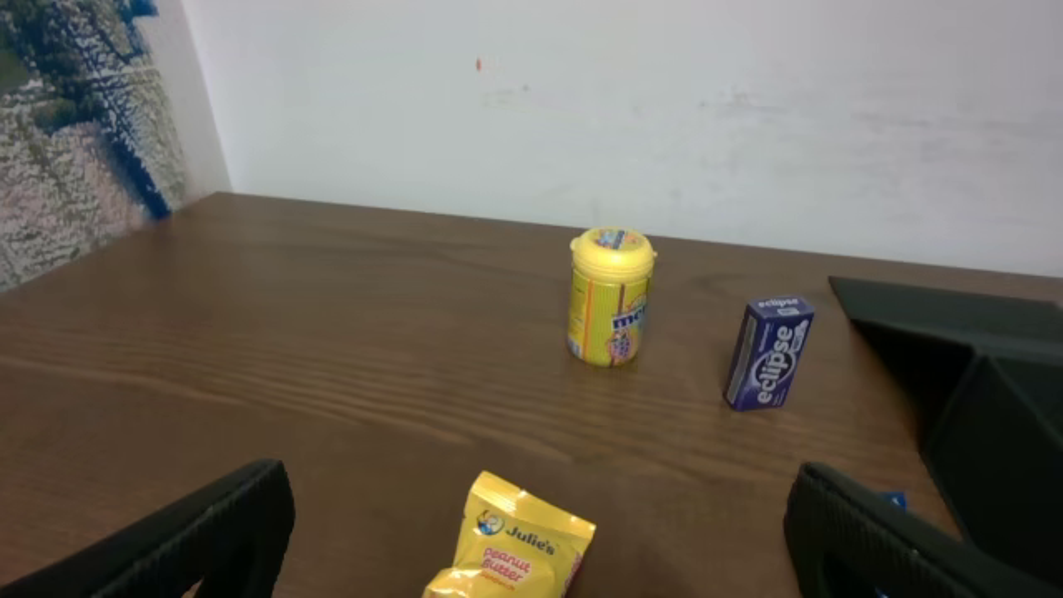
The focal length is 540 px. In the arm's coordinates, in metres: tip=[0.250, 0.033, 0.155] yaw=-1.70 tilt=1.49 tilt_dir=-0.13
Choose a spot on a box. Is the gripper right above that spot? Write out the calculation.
Box: pixel (773, 334)
Going straight down, the gripper lands: below the picture
Offset right in the picture ~ 0.148 m
Offset up in the picture ~ 0.208 m
Picture right, in the arm's axes = (cos(yaw), sin(yaw)) = (cos(-1.70), sin(-1.70)) = (-0.129, -0.992)
Picture up, in the arm's axes = (-sin(yaw), cos(yaw)) = (0.992, -0.129)
Move = offset right * picture right + offset up * picture up = 0.148 * (-0.129, -0.992) + 0.208 * (0.992, -0.129) = (0.187, -0.174) m
Goal = tip + move = (0.250, 0.033) + (0.187, -0.174) = (0.437, -0.141) m
Length of the move = sqrt(0.187**2 + (-0.174)**2) = 0.255 m
Lined up (within 0.02 m)? 0.255 >= 0.02, so no
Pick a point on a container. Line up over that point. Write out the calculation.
Container: pixel (615, 254)
Going straight down, the gripper lands: below the picture
Offset right in the picture ~ 0.054 m
Offset up in the picture ~ 0.253 m
Picture right, in the arm's axes = (cos(yaw), sin(yaw)) = (cos(-1.70), sin(-1.70)) = (-0.129, -0.992)
Picture up, in the arm's axes = (-sin(yaw), cos(yaw)) = (0.992, -0.129)
Move = offset right * picture right + offset up * picture up = 0.054 * (-0.129, -0.992) + 0.253 * (0.992, -0.129) = (0.244, -0.086) m
Goal = tip + move = (0.250, 0.033) + (0.244, -0.086) = (0.494, -0.053) m
Length of the move = sqrt(0.244**2 + (-0.086)**2) = 0.259 m
Lined up before the move (within 0.02 m)? 0.259 >= 0.02, so no
